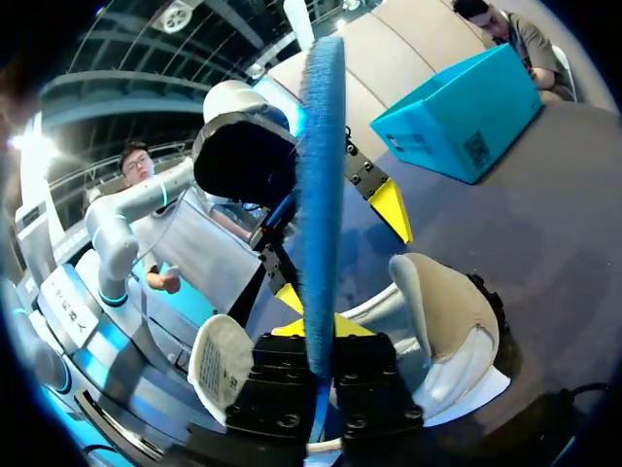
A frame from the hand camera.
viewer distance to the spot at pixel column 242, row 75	4040 mm
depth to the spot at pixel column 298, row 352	70 mm
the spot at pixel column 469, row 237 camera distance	193 mm
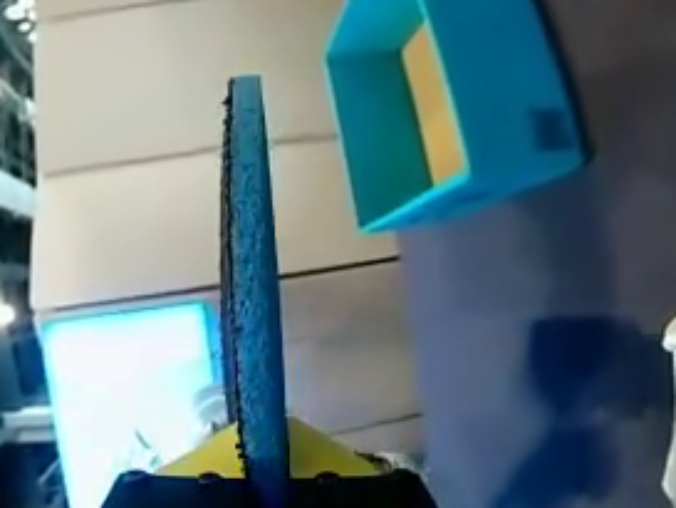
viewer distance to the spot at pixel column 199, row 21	2245 mm
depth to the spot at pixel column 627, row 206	428 mm
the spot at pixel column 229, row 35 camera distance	2277 mm
